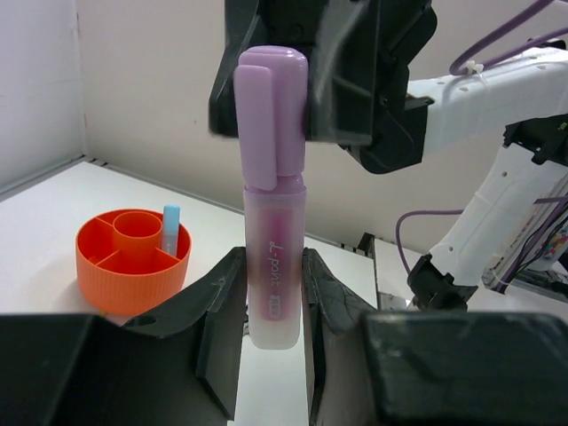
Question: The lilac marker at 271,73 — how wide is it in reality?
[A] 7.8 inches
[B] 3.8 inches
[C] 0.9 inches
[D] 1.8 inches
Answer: [C]

